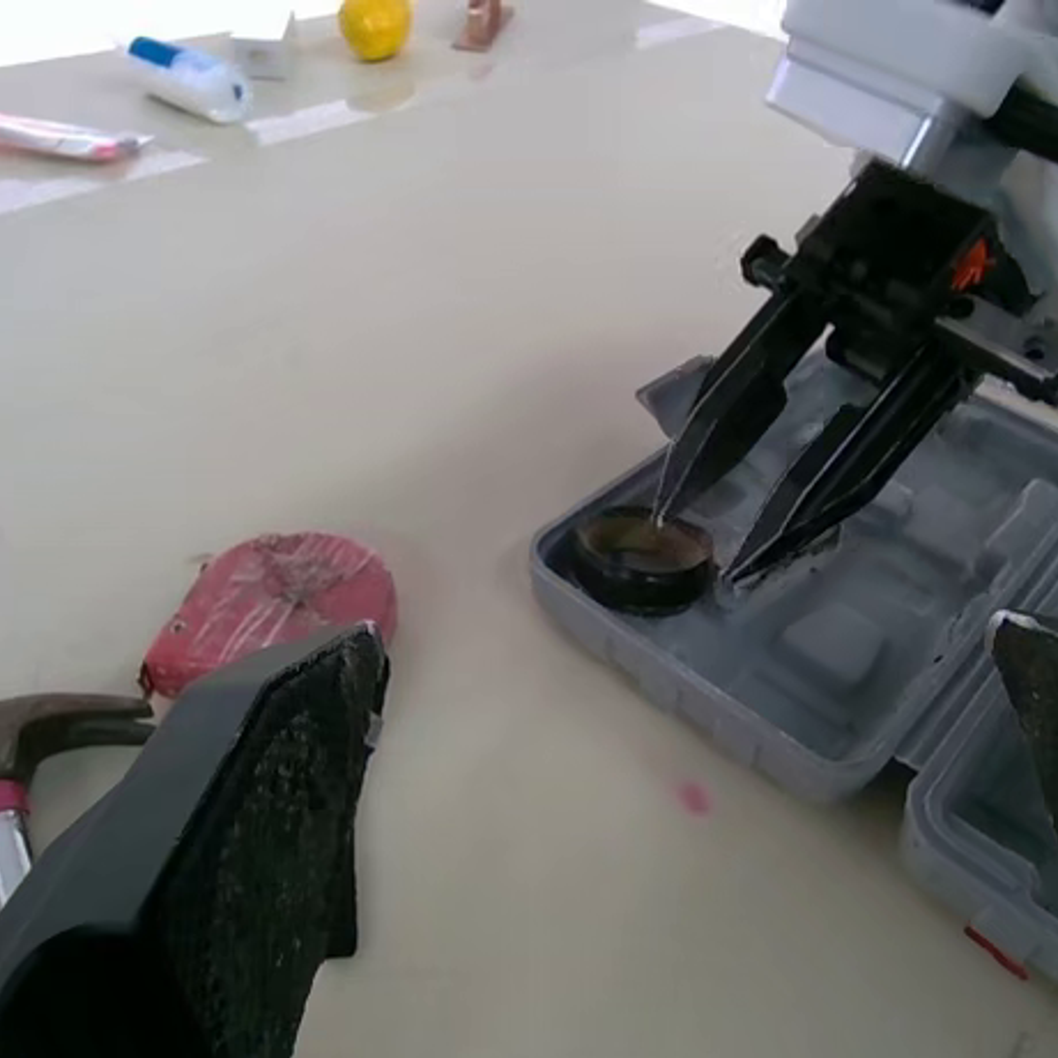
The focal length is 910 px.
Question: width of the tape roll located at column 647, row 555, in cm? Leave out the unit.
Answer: 4.3

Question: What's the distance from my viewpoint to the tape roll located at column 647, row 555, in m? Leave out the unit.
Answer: 0.262

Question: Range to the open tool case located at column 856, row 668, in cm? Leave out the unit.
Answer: 24.7

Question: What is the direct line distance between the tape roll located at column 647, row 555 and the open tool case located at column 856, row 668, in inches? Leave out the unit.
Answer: 2.6

